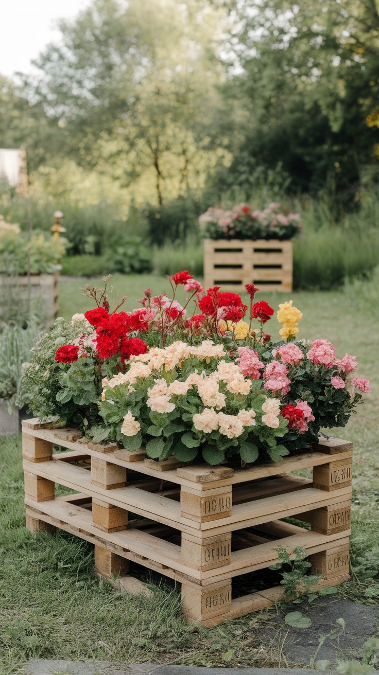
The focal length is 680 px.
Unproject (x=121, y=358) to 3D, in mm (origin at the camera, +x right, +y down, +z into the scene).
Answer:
(-270, 82, 2674)

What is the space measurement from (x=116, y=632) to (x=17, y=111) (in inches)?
975

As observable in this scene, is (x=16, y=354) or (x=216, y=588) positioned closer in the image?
(x=216, y=588)

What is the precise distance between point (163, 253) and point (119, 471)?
9542 millimetres

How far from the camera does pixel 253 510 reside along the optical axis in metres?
2.32

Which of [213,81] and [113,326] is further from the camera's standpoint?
[213,81]

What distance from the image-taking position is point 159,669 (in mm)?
1928

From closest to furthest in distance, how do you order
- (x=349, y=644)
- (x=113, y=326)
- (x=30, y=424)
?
(x=349, y=644), (x=113, y=326), (x=30, y=424)

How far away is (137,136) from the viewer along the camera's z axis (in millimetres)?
22703

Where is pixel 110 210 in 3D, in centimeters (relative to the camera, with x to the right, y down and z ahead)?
(-166, -267, 1422)

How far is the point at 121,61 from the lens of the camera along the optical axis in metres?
23.1

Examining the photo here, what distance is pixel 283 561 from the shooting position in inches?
93.7

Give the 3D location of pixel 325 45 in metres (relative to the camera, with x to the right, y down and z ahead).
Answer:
(2.27, -4.88, 11.28)

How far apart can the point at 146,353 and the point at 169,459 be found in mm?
439

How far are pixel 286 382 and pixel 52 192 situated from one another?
70.0 ft

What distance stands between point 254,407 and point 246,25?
1083cm

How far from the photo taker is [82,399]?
2713 mm

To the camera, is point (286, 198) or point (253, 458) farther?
point (286, 198)

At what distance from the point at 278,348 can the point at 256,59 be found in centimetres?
1012

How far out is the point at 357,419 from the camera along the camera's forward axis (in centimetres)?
456

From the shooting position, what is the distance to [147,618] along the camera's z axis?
2.22 m

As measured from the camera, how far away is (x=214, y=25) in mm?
25875

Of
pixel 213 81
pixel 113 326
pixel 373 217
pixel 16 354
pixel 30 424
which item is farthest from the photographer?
pixel 213 81
